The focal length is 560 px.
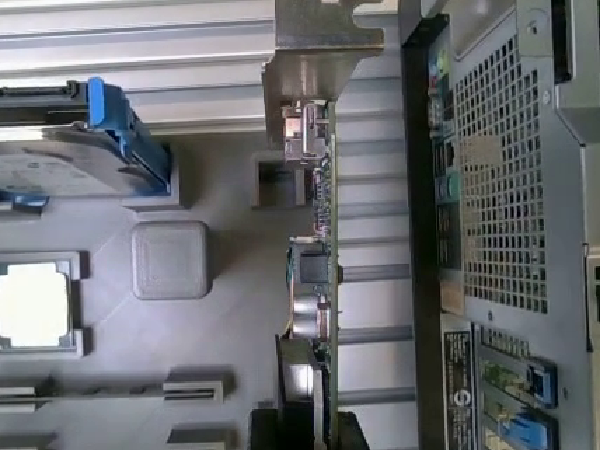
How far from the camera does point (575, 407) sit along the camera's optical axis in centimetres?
19.4

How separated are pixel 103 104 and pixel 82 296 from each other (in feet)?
0.606

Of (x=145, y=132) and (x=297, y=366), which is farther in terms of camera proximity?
(x=145, y=132)

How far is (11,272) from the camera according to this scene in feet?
1.035

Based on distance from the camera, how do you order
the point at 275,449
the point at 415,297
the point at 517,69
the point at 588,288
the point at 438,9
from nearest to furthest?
the point at 275,449 < the point at 588,288 < the point at 517,69 < the point at 438,9 < the point at 415,297

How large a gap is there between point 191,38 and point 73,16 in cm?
7.6

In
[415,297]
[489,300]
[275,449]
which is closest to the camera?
[275,449]

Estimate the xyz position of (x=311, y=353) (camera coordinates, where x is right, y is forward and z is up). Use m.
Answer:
(0.003, 0.153, -0.036)

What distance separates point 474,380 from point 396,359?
0.157 ft

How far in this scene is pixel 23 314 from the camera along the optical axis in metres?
0.315

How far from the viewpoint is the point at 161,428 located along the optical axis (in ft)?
1.088

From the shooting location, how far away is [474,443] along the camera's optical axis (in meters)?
0.331

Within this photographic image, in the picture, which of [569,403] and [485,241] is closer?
[569,403]

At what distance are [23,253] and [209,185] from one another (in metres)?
0.122

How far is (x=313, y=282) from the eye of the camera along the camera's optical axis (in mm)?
162

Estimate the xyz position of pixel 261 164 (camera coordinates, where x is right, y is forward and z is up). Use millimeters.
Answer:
(-22, 310, 33)

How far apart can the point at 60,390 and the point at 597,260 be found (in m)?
0.297

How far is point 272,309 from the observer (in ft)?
1.123

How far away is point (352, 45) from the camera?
5.60 inches

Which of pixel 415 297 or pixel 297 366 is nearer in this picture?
pixel 297 366

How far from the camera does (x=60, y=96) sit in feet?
0.624

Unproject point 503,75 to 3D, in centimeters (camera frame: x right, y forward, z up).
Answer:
(8.5, 24.1, 6.3)

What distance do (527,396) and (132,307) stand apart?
224 mm
